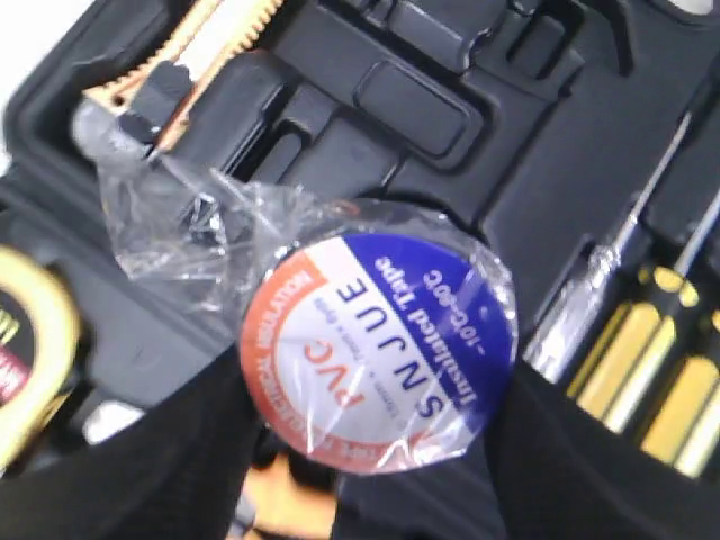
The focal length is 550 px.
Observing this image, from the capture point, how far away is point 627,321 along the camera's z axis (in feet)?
0.618

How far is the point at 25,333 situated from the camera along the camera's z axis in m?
0.175

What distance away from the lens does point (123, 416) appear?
0.584 ft

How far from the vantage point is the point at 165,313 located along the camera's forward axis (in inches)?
7.10

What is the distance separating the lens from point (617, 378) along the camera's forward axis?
0.611ft

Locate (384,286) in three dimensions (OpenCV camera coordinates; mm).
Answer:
(4, 7, 95)

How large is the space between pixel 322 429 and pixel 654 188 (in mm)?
167

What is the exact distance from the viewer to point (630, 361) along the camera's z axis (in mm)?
187

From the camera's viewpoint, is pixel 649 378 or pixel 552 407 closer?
pixel 552 407

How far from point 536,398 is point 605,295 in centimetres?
11.1

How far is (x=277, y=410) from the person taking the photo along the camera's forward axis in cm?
10.3

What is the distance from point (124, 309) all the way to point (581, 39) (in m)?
0.188

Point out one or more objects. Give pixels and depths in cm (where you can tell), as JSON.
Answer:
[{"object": "screwdrivers", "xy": [631, 349], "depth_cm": 18.8}, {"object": "loose plastic wrap", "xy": [169, 226]}, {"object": "tape roll", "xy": [377, 338]}]

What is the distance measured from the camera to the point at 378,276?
0.095 meters

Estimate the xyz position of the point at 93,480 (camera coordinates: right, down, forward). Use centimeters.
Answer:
(-3.3, 2.9, 6.9)

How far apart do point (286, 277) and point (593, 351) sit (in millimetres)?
132

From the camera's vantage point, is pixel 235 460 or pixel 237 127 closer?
pixel 235 460
